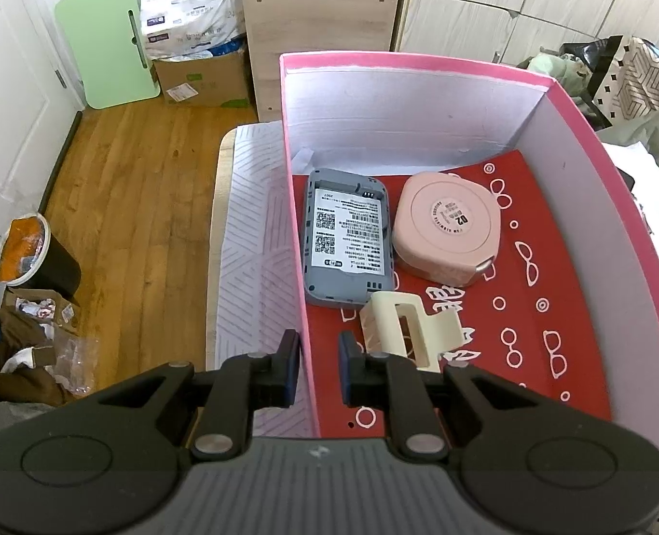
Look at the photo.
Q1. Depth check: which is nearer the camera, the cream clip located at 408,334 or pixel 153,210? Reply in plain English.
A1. Between the cream clip located at 408,334 and pixel 153,210, the one that comes first in depth is the cream clip located at 408,334.

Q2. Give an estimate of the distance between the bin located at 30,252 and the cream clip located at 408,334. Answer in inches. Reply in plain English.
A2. The 3D distance between the bin located at 30,252 and the cream clip located at 408,334 comes to 38.3 inches.

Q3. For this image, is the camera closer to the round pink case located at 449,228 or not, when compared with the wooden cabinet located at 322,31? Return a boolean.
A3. true

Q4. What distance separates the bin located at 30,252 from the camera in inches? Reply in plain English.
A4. The depth at the bin located at 30,252 is 27.5 inches.

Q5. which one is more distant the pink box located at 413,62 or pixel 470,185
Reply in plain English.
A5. Comparing how far the pink box located at 413,62 and pixel 470,185 are from the camera, the farther is pixel 470,185.

